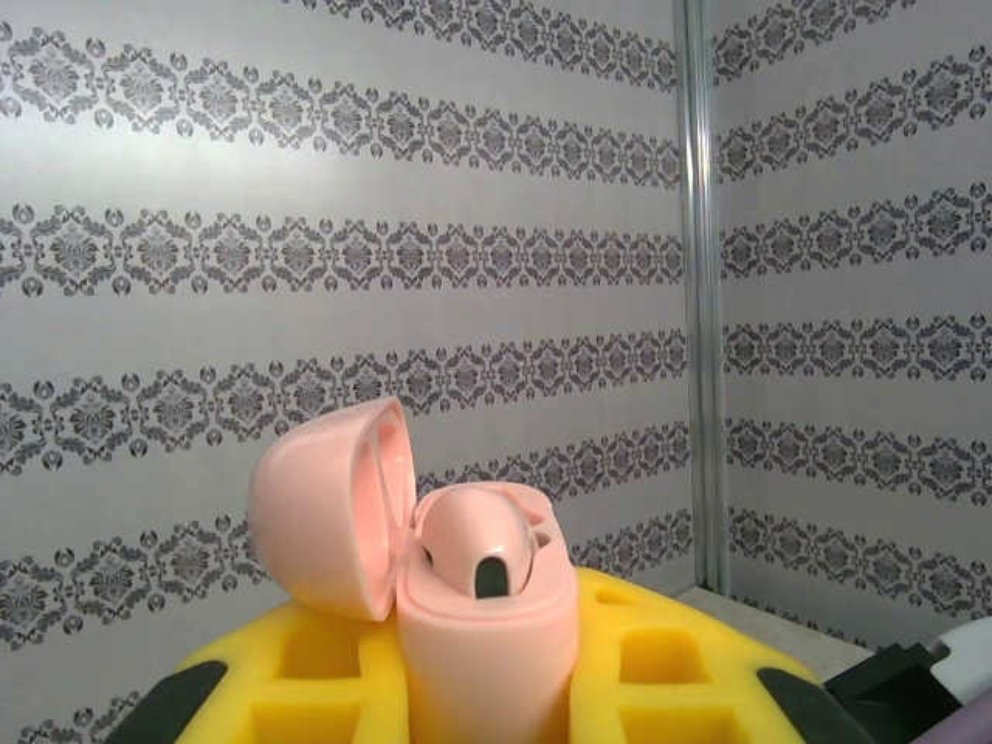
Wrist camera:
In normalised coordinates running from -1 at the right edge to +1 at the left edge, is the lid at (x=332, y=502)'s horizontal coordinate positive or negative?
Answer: positive
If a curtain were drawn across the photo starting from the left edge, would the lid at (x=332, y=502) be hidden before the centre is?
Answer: yes
